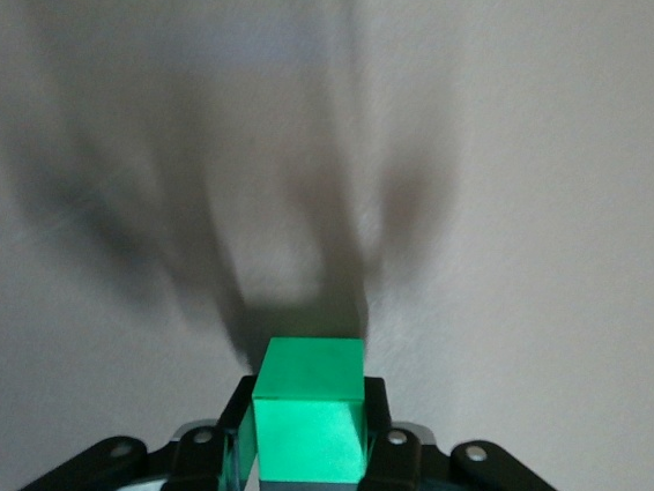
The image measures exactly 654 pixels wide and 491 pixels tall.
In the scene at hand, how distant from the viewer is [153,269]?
6.10 inches

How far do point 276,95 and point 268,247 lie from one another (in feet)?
0.16

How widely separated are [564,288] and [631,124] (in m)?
0.06

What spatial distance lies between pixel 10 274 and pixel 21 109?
0.192 ft

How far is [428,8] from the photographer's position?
12.0 centimetres

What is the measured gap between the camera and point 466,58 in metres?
0.12

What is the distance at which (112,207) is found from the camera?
14.5cm

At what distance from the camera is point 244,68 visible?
0.13m

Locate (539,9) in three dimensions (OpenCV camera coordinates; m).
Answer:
(0.057, -0.064, 0.120)

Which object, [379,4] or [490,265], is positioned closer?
[379,4]

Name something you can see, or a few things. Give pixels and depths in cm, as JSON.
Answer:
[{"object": "green cube", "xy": [309, 416], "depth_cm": 13.0}]

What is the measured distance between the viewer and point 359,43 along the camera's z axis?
124mm

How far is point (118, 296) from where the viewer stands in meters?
0.16

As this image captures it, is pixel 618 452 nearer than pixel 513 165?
No

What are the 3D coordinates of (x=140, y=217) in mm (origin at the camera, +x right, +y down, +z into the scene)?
(-61, -9, 147)

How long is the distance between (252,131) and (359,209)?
0.04m

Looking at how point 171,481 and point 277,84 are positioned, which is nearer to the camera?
point 171,481

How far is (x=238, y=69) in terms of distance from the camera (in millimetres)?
127
